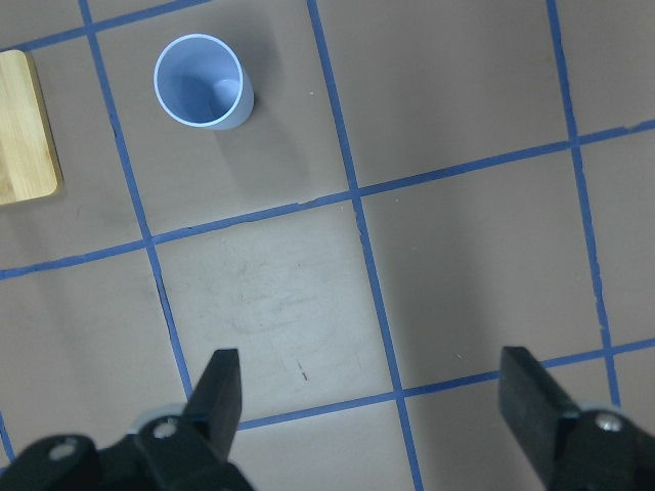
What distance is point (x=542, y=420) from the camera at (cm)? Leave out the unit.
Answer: 11.5
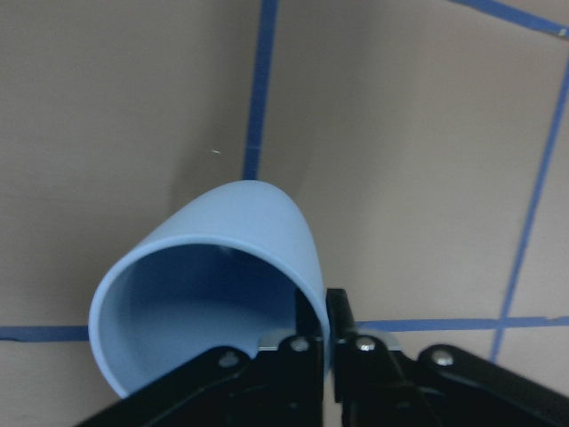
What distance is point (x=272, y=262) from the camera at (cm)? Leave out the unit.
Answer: 13.1
